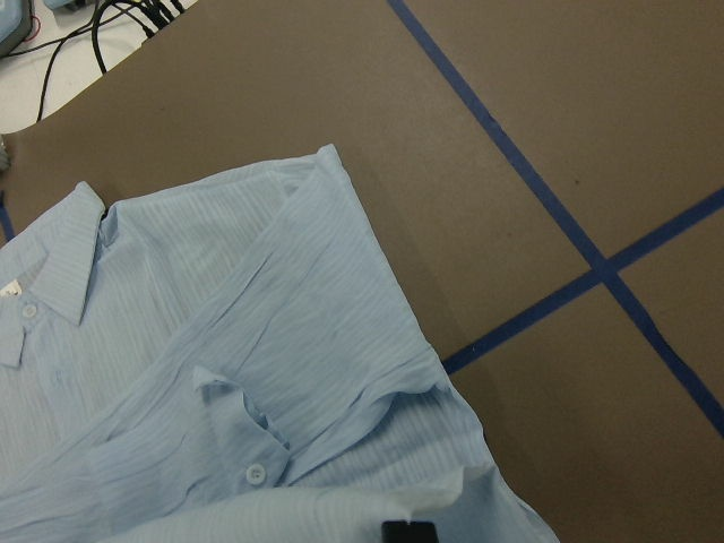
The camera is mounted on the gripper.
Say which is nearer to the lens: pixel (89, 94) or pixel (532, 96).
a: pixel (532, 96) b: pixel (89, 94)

a: pixel (532, 96)

